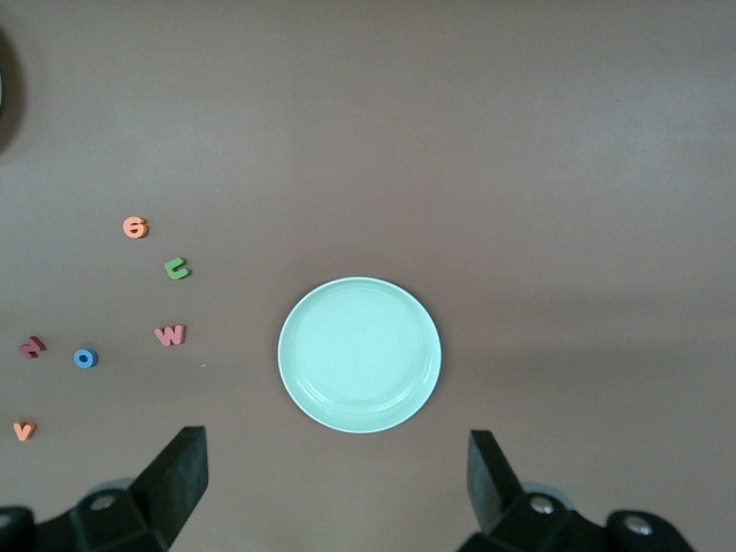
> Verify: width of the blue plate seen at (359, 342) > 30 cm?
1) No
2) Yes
1
